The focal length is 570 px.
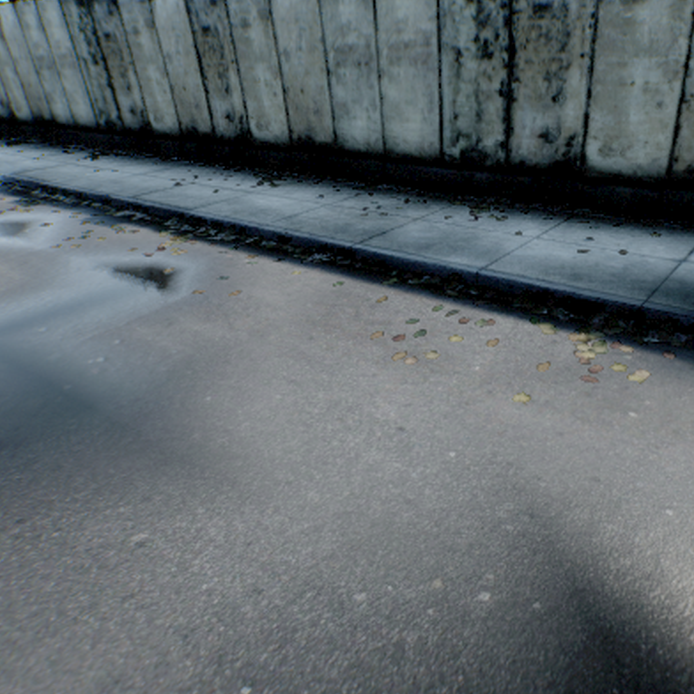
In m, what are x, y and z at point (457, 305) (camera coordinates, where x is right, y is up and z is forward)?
(1.23, 0.44, 6.06)

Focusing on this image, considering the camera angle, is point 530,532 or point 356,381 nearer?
point 530,532

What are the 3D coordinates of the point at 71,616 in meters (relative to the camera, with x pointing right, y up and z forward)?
(-1.38, -1.40, 3.08)

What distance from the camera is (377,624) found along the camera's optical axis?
2.73 m

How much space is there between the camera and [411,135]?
32.2ft

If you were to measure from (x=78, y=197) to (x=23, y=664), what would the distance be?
10933 mm

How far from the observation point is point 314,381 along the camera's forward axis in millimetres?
4942

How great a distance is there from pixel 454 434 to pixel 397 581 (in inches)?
52.9

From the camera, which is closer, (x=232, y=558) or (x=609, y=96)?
(x=232, y=558)

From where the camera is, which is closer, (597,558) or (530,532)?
(597,558)

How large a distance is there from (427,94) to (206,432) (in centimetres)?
715

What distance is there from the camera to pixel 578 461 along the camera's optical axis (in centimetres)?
359

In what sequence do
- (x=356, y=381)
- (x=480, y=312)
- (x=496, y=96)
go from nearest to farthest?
1. (x=356, y=381)
2. (x=480, y=312)
3. (x=496, y=96)

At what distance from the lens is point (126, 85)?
1499 cm

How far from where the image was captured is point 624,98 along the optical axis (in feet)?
23.7

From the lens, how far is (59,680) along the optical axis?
2757 mm

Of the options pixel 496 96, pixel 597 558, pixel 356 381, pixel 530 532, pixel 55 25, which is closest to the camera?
pixel 597 558

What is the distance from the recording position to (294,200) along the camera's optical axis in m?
10.1

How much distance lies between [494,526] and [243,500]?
1.60 metres

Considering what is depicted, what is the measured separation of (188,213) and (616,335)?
7251 mm

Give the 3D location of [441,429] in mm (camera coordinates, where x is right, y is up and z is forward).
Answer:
(717, -617, 4102)

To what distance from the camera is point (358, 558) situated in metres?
3.13

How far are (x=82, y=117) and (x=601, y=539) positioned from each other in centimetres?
1789
